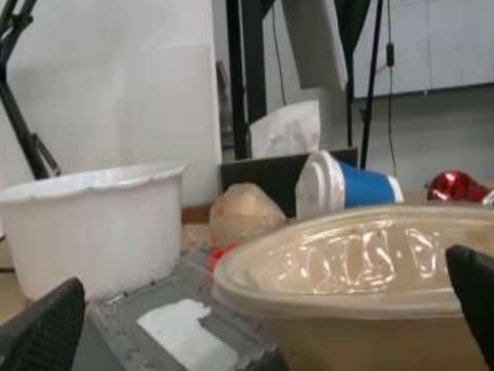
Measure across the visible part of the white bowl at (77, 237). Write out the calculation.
Actual span ≈ 18.4 cm
Opposite edges: (10, 248), (180, 222)
Span in pixels = √((180 - 10)² + (248 - 222)²) = 172 px
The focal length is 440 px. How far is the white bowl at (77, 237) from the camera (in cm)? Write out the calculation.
Distance from the camera = focal length × actual span / span in pixels = 440 × 18.4 / 172 = 47.1 cm
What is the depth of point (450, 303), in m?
0.185
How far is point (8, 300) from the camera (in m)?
0.517
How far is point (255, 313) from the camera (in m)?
0.212
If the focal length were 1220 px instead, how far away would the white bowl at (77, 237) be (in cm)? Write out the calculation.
Distance from the camera = focal length × actual span / span in pixels = 1220 × 18.4 / 172 = 130.5 cm
